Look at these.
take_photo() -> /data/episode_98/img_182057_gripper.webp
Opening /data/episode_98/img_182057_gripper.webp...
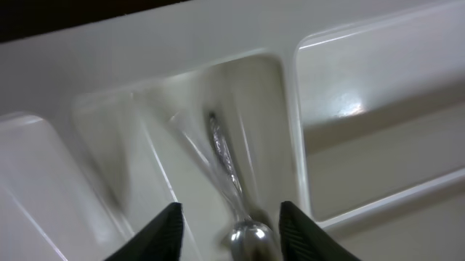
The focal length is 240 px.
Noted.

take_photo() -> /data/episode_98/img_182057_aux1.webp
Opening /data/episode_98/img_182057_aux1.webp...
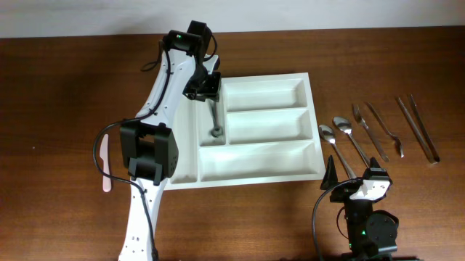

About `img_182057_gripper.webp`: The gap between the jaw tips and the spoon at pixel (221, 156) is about 6 centimetres.
